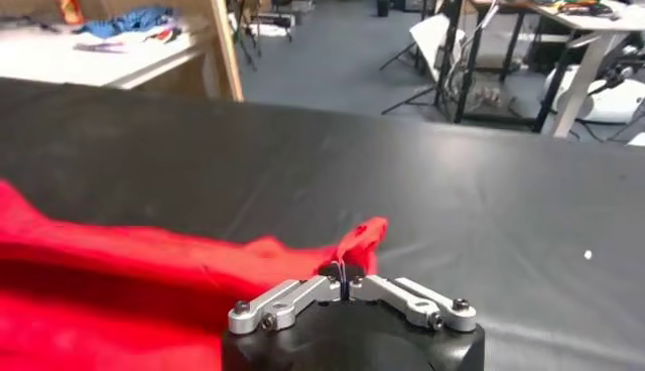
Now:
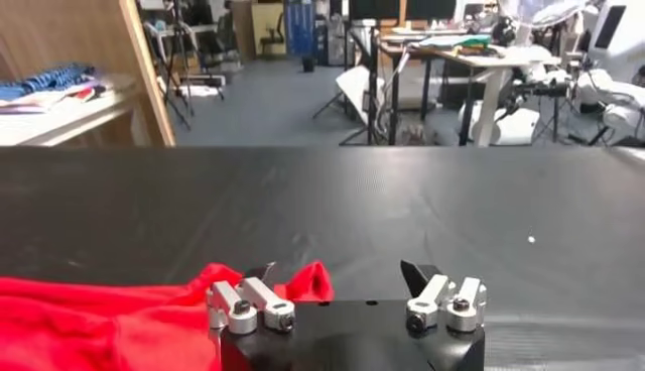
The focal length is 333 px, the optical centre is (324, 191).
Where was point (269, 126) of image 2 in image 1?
[334, 74]
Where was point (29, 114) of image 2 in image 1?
[118, 53]
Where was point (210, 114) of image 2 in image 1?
[276, 56]
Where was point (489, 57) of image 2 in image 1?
[598, 18]
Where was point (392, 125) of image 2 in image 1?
[464, 87]
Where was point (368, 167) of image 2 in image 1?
[424, 147]
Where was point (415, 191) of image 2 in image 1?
[471, 180]
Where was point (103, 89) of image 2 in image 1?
[180, 31]
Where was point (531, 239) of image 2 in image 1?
[587, 254]
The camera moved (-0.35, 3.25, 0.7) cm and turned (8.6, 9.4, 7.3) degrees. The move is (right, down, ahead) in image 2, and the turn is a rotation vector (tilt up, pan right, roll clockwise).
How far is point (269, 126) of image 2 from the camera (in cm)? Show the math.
Match in image 1: (334, 74)
Lens distortion: small
With the camera's turn undone = (334, 74) rotated by (-8.6, -9.4, -7.3) degrees = (268, 130)
Shift in y = 130 − 126 = 4 px, too small to triangulate
Depth by eye ≈ 323.5 cm
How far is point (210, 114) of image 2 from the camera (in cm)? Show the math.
Match in image 1: (276, 56)
Lens distortion: small
With the camera's turn undone = (276, 56) rotated by (-8.6, -9.4, -7.3) degrees = (208, 117)
Shift in y = 117 − 114 = 3 px, too small to triangulate
Depth by eye ≈ 361.6 cm
